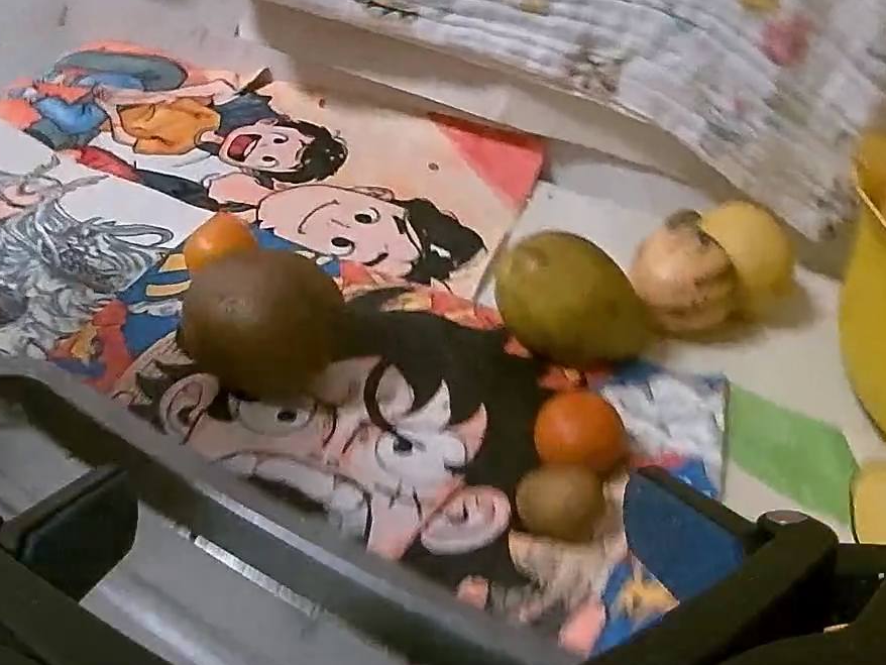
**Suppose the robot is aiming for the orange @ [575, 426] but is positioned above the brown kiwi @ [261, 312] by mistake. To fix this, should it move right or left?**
right

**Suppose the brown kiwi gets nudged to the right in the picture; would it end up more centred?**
yes

